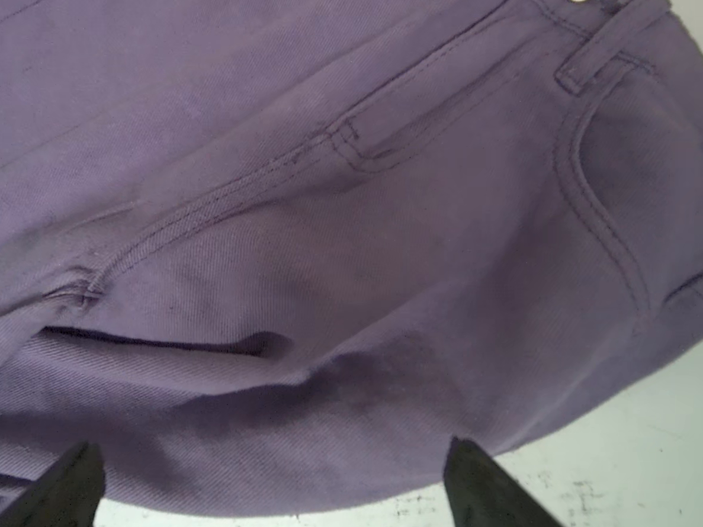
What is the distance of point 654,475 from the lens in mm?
210

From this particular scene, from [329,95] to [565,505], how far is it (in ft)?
0.663

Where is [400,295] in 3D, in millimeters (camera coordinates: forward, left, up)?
(193, -20, -13)

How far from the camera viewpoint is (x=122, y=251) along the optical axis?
157 mm

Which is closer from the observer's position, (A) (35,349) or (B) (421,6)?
(A) (35,349)

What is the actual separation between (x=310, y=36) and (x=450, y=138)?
0.095 meters

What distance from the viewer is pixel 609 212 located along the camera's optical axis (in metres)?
0.196

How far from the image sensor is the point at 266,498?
0.168 m

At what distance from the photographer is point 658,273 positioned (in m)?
0.193

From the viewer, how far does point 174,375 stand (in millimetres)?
170

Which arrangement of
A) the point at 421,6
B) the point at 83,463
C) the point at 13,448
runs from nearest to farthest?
the point at 83,463 < the point at 13,448 < the point at 421,6

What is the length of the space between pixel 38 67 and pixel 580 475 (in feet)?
1.172

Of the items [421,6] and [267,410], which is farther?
[421,6]

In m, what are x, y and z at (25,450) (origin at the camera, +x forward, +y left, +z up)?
(0.161, 0.147, -0.080)

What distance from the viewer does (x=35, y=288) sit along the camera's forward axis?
0.494 feet

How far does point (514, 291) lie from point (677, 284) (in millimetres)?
66

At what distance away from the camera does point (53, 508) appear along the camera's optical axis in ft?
0.223

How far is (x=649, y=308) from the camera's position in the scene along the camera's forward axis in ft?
0.626

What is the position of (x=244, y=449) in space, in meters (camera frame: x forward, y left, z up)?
(0.171, 0.047, -0.074)

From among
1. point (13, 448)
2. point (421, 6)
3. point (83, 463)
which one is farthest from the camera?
point (421, 6)

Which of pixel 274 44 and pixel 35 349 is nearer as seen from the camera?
pixel 35 349

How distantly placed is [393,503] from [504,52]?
0.208 meters

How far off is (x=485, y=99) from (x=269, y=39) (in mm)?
123
